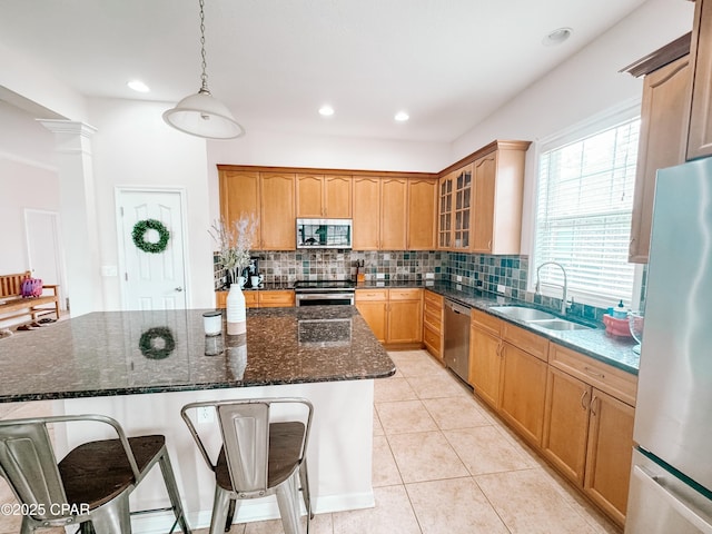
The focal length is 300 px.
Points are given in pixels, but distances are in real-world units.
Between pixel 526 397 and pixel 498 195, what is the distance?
5.89 feet

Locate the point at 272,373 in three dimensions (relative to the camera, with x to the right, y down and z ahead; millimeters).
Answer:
(-349, 441, 1233)

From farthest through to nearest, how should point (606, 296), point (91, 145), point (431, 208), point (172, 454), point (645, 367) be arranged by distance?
point (431, 208), point (91, 145), point (606, 296), point (172, 454), point (645, 367)

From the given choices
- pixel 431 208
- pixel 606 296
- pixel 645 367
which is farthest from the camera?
pixel 431 208

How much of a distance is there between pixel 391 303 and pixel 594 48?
9.95ft

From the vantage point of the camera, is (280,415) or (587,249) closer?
(280,415)

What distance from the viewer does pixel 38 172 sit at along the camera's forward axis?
5762 millimetres

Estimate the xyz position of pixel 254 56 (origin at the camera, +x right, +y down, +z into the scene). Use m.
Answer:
(-0.81, -1.69, 2.38)

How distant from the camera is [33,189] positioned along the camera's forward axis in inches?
223

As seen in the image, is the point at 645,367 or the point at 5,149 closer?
the point at 645,367

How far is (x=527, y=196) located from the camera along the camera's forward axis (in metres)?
2.87

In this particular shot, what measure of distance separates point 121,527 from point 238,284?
42.7 inches

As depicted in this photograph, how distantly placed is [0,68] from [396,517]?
413 cm

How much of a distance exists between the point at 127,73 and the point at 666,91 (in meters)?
3.83

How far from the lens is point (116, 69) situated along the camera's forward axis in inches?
102

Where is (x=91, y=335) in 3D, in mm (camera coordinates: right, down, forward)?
(-1515, 392, 1704)

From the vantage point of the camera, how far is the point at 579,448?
1.71 m

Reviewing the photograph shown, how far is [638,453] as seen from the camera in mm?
1173

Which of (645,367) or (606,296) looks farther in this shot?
(606,296)

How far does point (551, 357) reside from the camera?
1.91m

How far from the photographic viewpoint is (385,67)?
2.50 metres

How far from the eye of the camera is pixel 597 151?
222 centimetres

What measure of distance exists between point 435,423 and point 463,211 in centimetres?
229
